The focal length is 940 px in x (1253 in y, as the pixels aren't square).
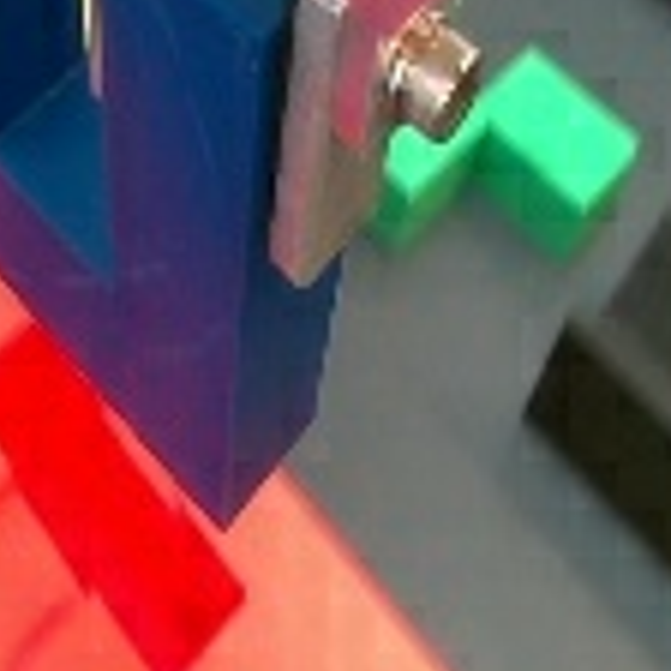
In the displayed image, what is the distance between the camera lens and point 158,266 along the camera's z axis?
16.7 centimetres

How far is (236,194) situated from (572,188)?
30.5 cm

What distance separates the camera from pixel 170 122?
143 millimetres

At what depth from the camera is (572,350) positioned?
36.3 centimetres

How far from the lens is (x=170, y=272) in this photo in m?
0.164

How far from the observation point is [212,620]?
0.950 ft

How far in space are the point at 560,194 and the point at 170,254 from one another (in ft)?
0.953

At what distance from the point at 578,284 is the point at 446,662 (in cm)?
15.5

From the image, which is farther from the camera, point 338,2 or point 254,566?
point 254,566

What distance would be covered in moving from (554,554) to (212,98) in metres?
0.270

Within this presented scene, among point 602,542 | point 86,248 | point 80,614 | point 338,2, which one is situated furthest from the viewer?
point 602,542

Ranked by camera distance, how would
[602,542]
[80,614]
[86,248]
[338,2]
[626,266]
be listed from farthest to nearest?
[626,266] > [602,542] > [80,614] > [86,248] > [338,2]

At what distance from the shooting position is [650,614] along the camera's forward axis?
0.367 meters

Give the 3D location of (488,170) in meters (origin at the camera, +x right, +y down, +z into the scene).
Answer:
(0.068, -0.057, 0.447)

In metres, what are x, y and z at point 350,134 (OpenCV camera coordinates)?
(0.002, -0.020, 0.127)

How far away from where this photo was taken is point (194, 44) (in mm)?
130

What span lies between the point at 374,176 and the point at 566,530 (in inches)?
9.86

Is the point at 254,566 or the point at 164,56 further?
the point at 254,566

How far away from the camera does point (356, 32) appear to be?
0.118 metres

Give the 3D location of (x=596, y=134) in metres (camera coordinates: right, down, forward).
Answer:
(0.113, -0.067, 0.439)

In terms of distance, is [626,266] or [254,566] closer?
[254,566]

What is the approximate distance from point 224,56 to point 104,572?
198 millimetres

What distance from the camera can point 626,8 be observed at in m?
0.538
